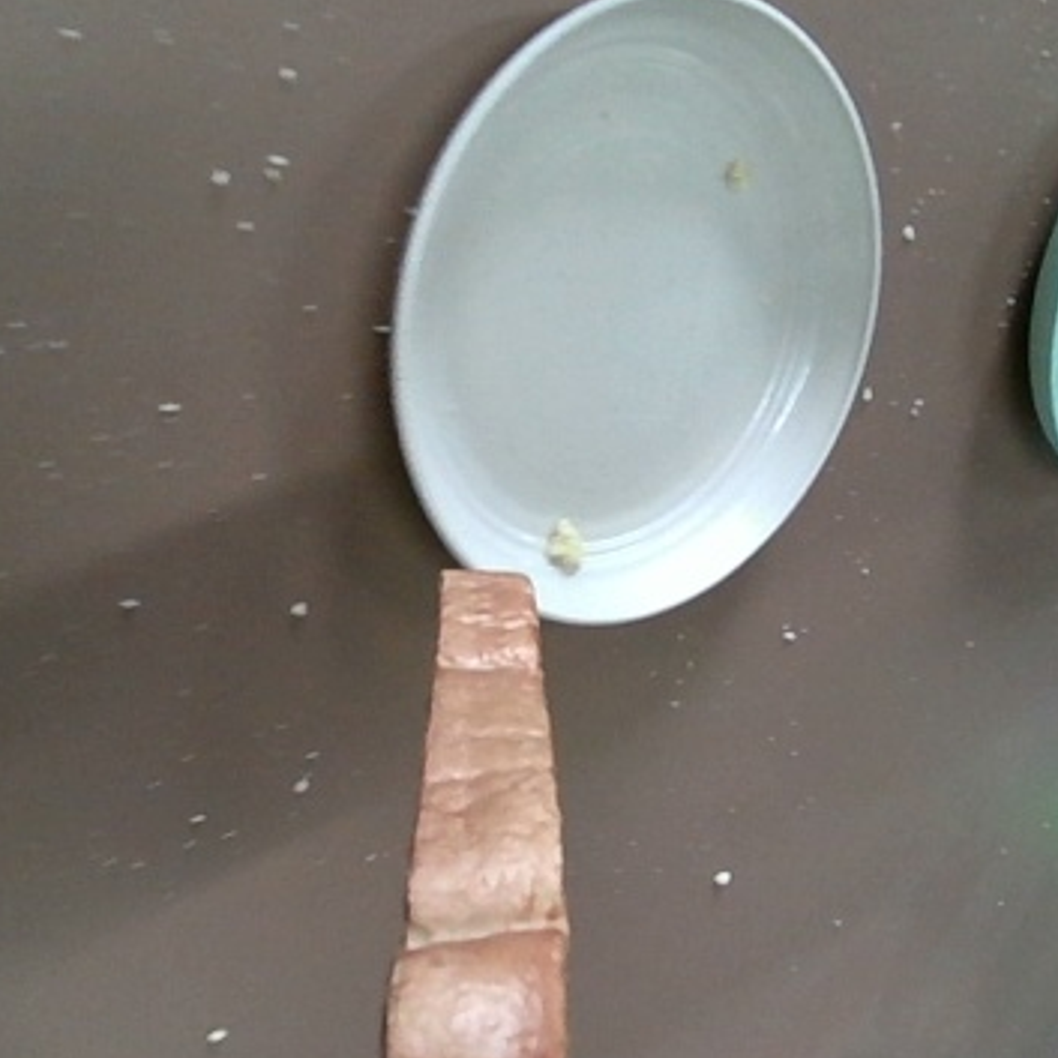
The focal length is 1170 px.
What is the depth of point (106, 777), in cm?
34.4
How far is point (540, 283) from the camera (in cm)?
35.5
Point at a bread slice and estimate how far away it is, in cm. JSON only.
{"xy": [478, 999], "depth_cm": 11.9}
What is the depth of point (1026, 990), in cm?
88.0
